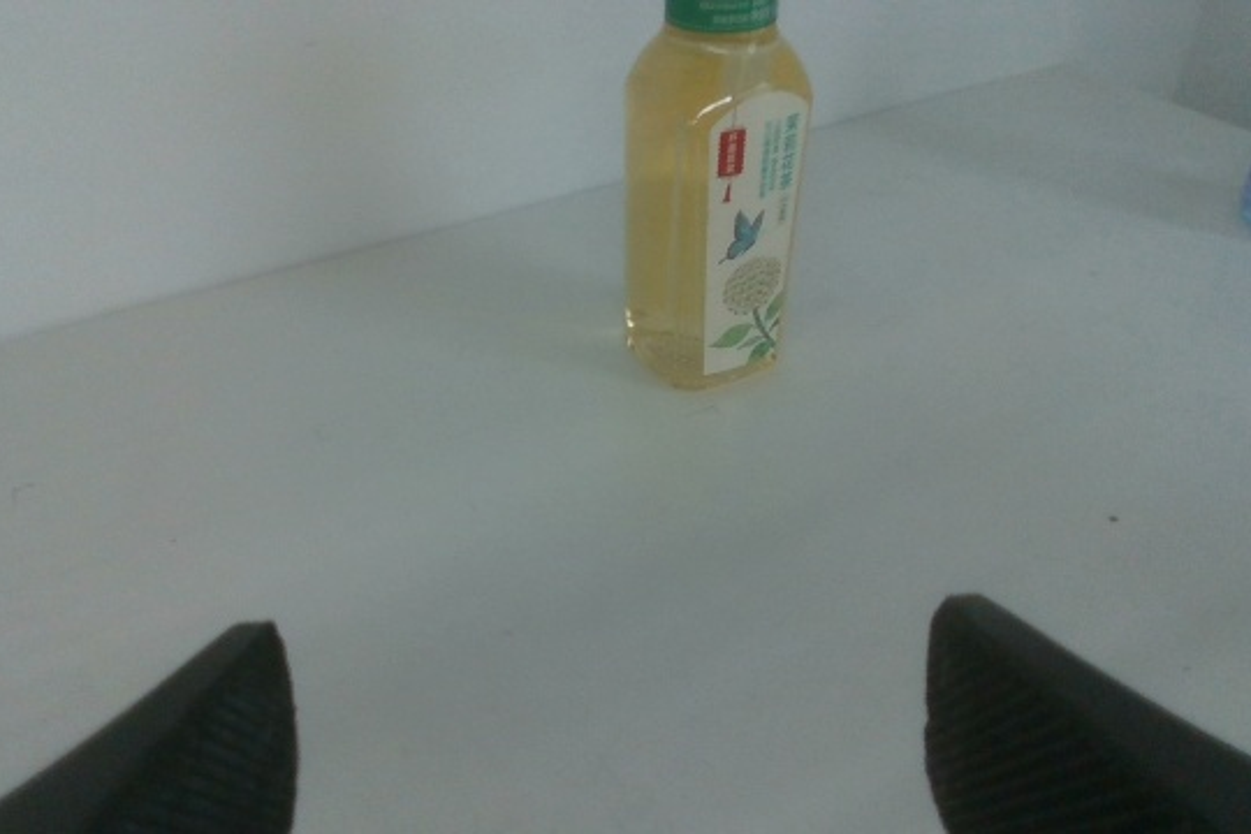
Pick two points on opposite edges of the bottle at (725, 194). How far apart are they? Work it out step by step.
True span: about 6.6 cm
Opposite edges: (626, 194), (795, 194)
Span in the image = 795 - 626 = 169 px
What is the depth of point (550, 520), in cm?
38.9
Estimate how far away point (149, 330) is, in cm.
50.7
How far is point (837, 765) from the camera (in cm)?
30.2
